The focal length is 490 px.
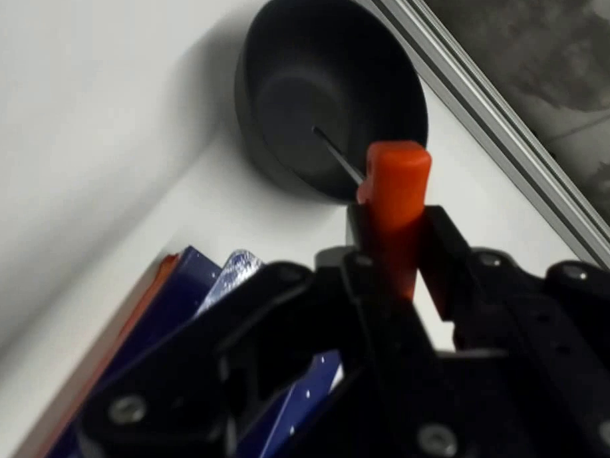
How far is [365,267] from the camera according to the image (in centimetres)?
12.2

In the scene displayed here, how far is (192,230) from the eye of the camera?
0.332m

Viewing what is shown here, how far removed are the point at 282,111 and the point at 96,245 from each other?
0.197 meters

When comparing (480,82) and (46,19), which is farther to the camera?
(480,82)

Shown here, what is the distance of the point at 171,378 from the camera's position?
0.086 meters

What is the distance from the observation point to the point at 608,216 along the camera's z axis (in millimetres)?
651

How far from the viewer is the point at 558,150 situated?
61.1 cm

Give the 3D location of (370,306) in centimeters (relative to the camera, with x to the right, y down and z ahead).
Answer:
(1.3, 1.6, 9.8)

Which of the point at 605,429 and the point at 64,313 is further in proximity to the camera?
the point at 64,313

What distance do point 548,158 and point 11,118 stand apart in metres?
0.576

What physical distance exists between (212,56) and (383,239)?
28.6 centimetres

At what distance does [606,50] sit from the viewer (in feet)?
1.614

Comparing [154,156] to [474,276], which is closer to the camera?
[474,276]

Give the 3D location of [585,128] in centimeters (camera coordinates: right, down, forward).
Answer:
(33.3, -12.0, 57.0)

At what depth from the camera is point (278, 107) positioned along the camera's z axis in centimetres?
41.8

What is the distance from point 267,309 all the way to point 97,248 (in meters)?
0.220

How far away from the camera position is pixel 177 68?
36.2 centimetres

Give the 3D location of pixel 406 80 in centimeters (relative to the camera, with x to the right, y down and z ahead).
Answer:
(9.0, -13.2, 43.2)

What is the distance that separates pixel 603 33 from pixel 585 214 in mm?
246

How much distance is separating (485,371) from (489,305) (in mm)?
20

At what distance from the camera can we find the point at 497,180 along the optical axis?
59.9 cm

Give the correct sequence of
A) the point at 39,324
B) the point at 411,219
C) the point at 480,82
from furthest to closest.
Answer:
the point at 480,82 > the point at 39,324 > the point at 411,219

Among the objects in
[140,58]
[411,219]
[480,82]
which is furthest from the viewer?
[480,82]
